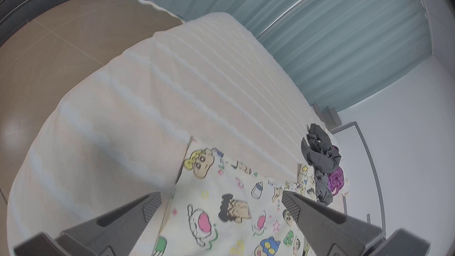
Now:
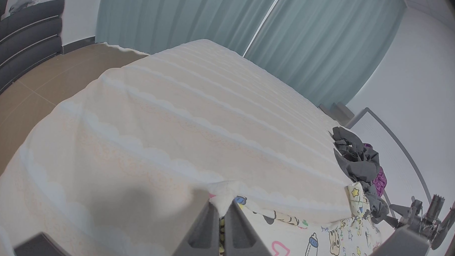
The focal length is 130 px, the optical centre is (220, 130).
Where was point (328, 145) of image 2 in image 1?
[299, 133]
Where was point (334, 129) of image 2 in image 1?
[312, 125]
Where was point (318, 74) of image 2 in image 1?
[321, 76]
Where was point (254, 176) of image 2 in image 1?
[233, 121]
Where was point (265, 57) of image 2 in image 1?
[277, 44]
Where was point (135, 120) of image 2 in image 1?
[178, 75]
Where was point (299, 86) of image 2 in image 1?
[300, 81]
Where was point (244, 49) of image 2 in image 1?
[260, 31]
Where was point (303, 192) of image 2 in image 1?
[261, 144]
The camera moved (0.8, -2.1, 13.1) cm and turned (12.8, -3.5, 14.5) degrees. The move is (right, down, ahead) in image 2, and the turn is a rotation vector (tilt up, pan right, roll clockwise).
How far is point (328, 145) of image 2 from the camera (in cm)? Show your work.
Match in image 1: (299, 133)
Lens distortion: too large to triangulate
Depth ≈ 41.7 cm
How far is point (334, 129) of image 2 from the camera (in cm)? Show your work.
Match in image 1: (312, 125)
Lens distortion: too large to triangulate
Depth ≈ 55.5 cm
